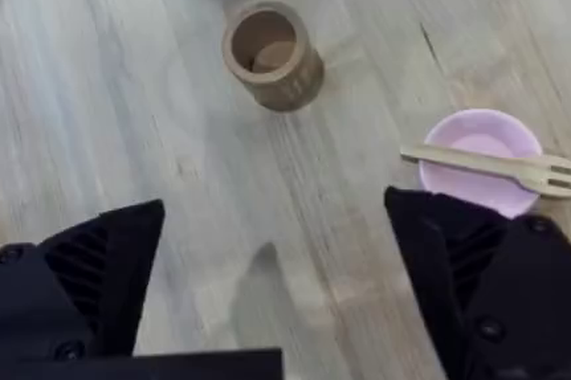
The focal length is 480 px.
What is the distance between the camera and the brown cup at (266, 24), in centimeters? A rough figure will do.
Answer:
34 centimeters or so.
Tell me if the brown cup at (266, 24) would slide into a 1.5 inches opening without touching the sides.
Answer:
no
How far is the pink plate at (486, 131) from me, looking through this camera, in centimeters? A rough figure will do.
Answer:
Roughly 33 centimeters.
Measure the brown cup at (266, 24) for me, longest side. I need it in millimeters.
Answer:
That's around 80 millimeters.
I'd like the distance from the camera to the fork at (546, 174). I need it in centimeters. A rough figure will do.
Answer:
About 31 centimeters from the camera.
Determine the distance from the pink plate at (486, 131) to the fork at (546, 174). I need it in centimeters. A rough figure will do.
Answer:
About 5 centimeters.
